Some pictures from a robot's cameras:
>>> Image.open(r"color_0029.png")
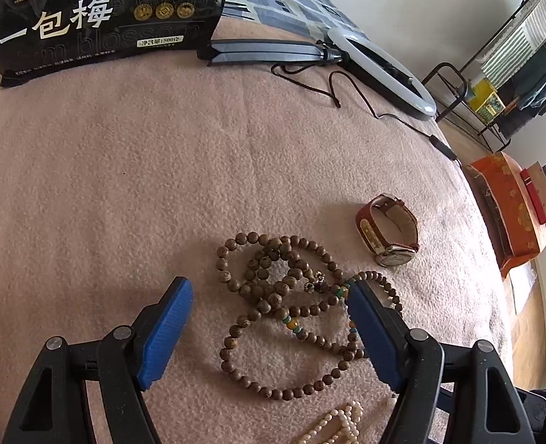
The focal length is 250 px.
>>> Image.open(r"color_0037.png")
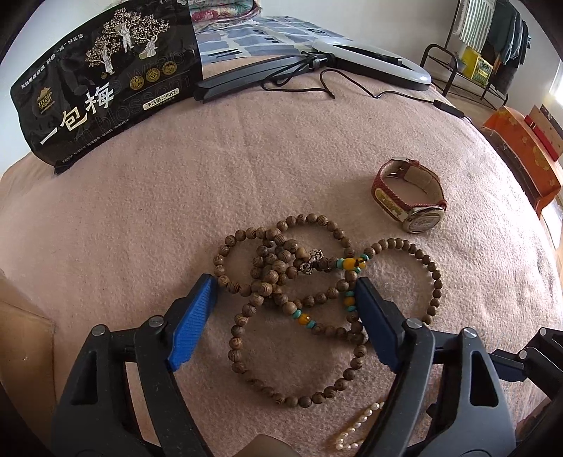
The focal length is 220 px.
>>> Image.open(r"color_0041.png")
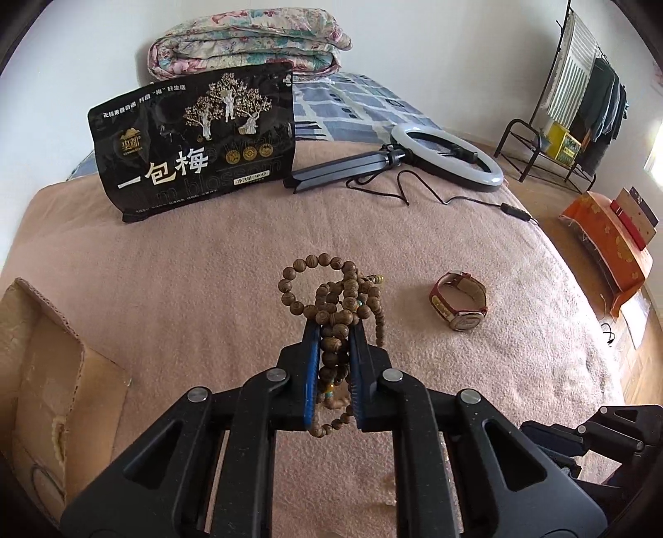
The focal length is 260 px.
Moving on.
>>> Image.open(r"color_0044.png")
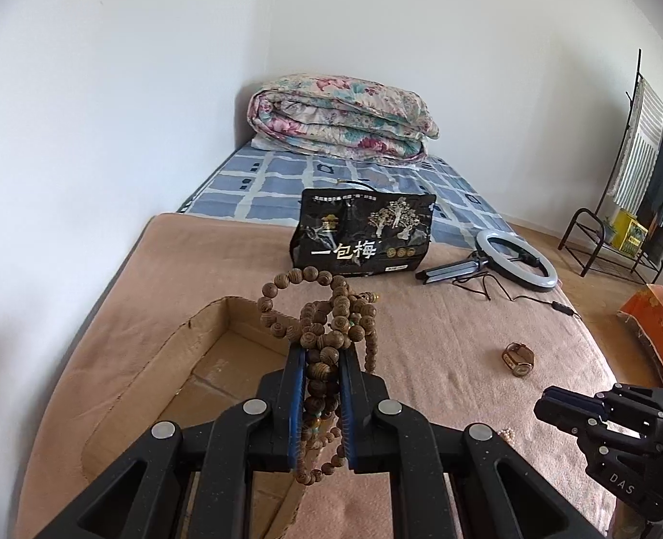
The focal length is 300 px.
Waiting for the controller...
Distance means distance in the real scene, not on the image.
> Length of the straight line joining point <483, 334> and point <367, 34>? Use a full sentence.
The direct distance between point <483, 334> and point <367, 34> works out to 148.5 centimeters.
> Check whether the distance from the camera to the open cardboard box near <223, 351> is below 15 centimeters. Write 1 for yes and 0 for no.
0
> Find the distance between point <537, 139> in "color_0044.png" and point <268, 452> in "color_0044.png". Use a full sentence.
The 3D distance between point <537, 139> in "color_0044.png" and point <268, 452> in "color_0044.png" comes to 212.2 centimeters.
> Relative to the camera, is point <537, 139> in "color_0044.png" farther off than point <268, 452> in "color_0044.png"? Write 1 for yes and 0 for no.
1
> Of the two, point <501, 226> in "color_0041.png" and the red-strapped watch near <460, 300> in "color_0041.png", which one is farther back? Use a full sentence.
Measured from the camera, the farther of point <501, 226> in "color_0041.png" and the red-strapped watch near <460, 300> in "color_0041.png" is point <501, 226> in "color_0041.png".
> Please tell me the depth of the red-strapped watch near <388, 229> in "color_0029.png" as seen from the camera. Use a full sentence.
The range from the camera to the red-strapped watch near <388, 229> in "color_0029.png" is 20.3 centimeters.
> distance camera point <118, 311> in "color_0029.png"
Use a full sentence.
Relative to the camera, point <118, 311> in "color_0029.png" sits at a depth of 10.4 centimeters.
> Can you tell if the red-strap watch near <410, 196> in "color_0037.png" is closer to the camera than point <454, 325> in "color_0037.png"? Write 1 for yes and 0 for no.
0
